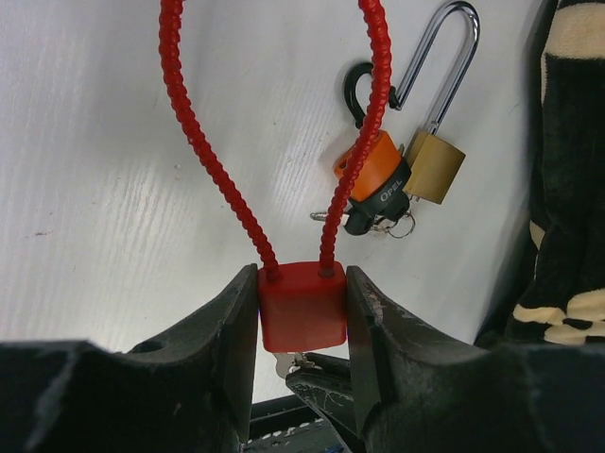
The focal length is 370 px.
**Question:** Give me the range from the camera to the orange-and-black key fob at <376, 184>.
**Answer:** around 9.4 inches

**Question:** Estimate how far the orange-and-black key fob at <376, 184> lies from the steel shackle at <458, 78> in the physical scene.
**Answer:** around 4.1 inches

**Question:** Of point <103, 58> and the steel shackle at <458, 78>, which sits deeper in the scene?
**Answer:** the steel shackle at <458, 78>

**Question:** Estimate the camera's range to point <425, 218>.
**Answer:** around 12.8 inches

**Question:** Report the depth value at point <2, 196>.
**Answer:** around 5.9 inches

**Question:** Which object has the greater depth, point <518, 101> or point <330, 166>?
**Answer:** point <518, 101>

